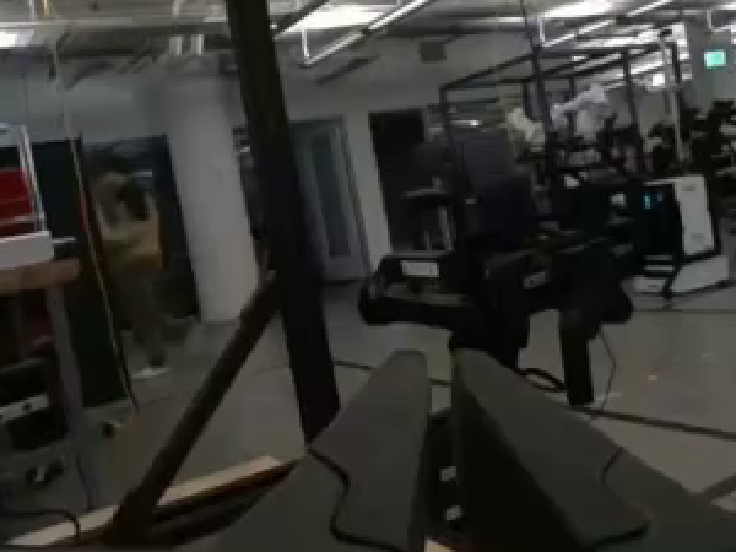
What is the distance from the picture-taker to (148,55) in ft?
16.678

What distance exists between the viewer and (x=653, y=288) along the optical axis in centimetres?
474.6

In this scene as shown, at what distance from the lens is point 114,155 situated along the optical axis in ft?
16.197

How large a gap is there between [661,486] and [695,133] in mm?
5232

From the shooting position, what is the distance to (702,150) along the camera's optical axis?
15.710 feet

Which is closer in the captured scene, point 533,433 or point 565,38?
point 533,433

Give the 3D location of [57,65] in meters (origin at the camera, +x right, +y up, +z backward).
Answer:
(-1.900, 1.293, -4.817)

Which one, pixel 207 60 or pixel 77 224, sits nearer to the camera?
pixel 77 224

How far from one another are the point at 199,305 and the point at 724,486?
3693 millimetres

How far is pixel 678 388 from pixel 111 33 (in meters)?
3.786

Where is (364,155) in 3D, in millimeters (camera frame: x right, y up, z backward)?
(-24, 800, -5256)

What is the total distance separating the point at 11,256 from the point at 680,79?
407.3 centimetres

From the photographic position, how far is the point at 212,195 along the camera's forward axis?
17.249 ft

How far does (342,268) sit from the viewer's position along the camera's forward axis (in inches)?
205.87

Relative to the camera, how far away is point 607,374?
351.4 centimetres

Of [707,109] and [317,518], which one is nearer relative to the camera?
[317,518]

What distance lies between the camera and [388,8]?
5.189 metres

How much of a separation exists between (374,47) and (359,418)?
5.397 metres

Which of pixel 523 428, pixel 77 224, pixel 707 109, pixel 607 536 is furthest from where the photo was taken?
pixel 707 109

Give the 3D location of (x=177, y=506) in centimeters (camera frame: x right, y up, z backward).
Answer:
(-19.1, -23.2, -80.8)

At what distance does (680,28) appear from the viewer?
5.153 metres

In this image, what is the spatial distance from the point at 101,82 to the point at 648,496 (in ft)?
17.326

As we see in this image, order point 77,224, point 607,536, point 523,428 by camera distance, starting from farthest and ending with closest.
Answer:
point 77,224
point 523,428
point 607,536
